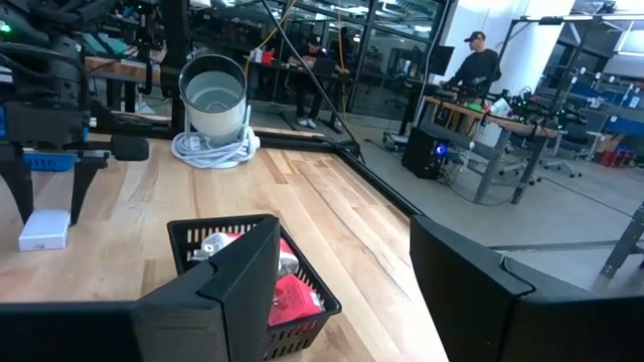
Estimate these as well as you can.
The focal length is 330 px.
from the fingertips, is the basket @ (292, 336) under 10 centimetres away
Return a boolean.
False
the depth at the white block @ (43, 236), in cm? Tell me briefly.
Its depth is about 32.1 centimetres.
Vertical misalignment, gripper frame, to the white block @ (43, 236): how much and which way, in cm? Tell me briefly.
Offset is 10.9 centimetres down.
